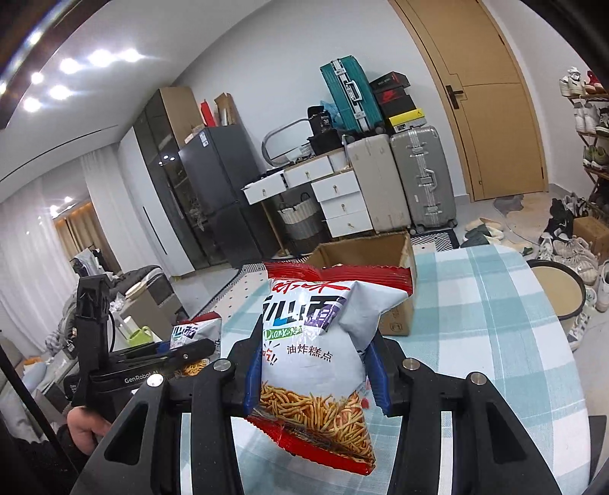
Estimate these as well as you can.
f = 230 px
Q: Check whether the point at (230, 99) lies at a greater depth than the point at (471, 264). Return a boolean.
A: True
Q: Which of these is closer to the viewer: the point at (375, 257) or the point at (246, 158)?
A: The point at (375, 257) is closest.
Q: How much distance separates the camera from the point at (156, 284), in meters? No need to be exact.
A: The depth is 1.8 m.
Q: What's the depth of the point at (198, 322) in this frame, in meters? No need to be exact.
A: Roughly 0.2 m from the viewpoint.
Q: depth from camera for the point at (259, 192)
I need it in meters. No need to be exact.
A: 2.2 m, roughly.
Q: For the log: distance between the point at (198, 322) and the point at (246, 158), in meters? No need to be exact.
A: 2.6 m
